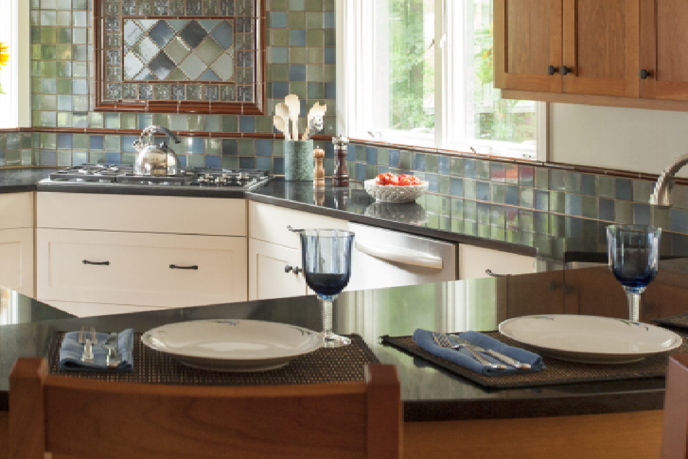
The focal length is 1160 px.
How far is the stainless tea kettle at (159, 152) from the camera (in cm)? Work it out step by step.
Edges: (156, 125), (156, 175)
Real size ≈ 22.2 cm
Size in pixels = 175 - 125 = 50 px
Distance = focal length * real size / size in pixels = 1160 * 22.2 / 50 = 515.0 cm
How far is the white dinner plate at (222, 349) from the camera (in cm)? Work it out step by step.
Edges: (142, 343), (323, 343)
Real size ≈ 26.9 cm
Size in pixels = 323 - 142 = 181 px
Distance = focal length * real size / size in pixels = 1160 * 26.9 / 181 = 172.4 cm
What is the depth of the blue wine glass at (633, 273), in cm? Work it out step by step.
Edges: (633, 224), (633, 321)
Real size ≈ 15.5 cm
Size in pixels = 321 - 224 = 97 px
Distance = focal length * real size / size in pixels = 1160 * 15.5 / 97 = 185.4 cm
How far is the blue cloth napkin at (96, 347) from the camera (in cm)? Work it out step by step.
Edges: (59, 350), (133, 350)
Real size ≈ 10.9 cm
Size in pixels = 133 - 59 = 74 px
Distance = focal length * real size / size in pixels = 1160 * 10.9 / 74 = 170.9 cm
